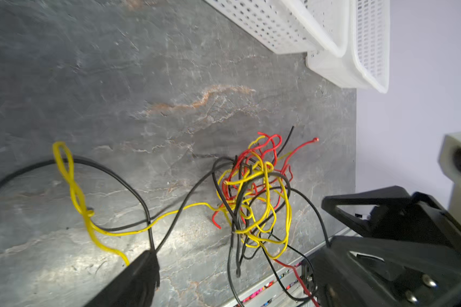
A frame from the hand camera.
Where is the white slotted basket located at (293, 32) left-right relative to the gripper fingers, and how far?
Roughly 0.084 meters right.
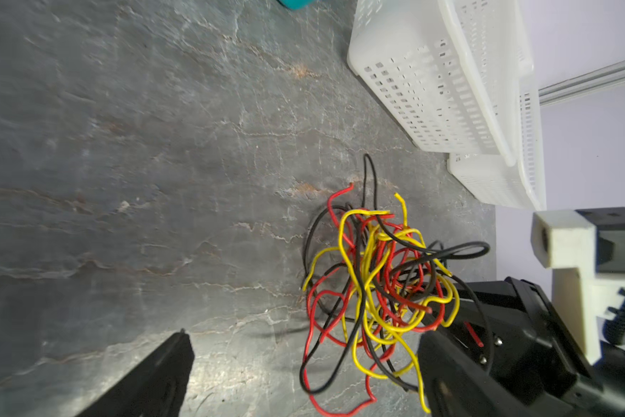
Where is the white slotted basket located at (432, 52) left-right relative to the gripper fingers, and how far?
Roughly 0.108 meters right.
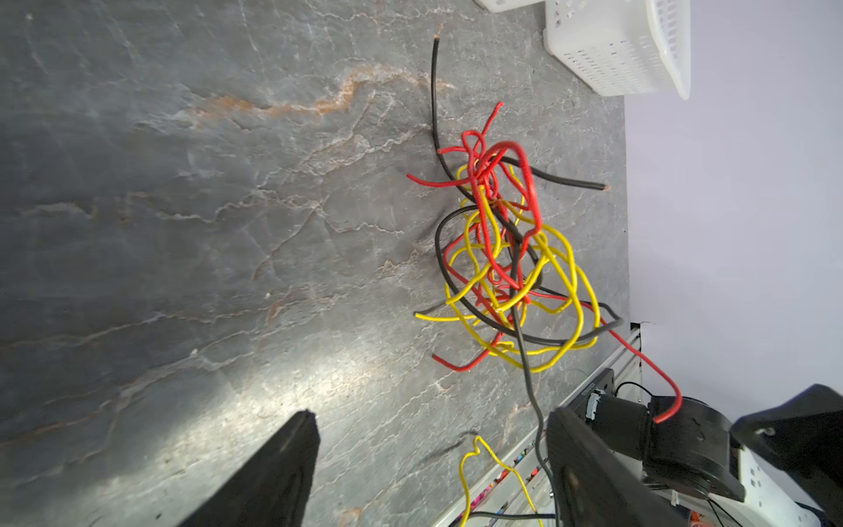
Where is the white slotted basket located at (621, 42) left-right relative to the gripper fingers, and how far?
Roughly 0.195 meters right.
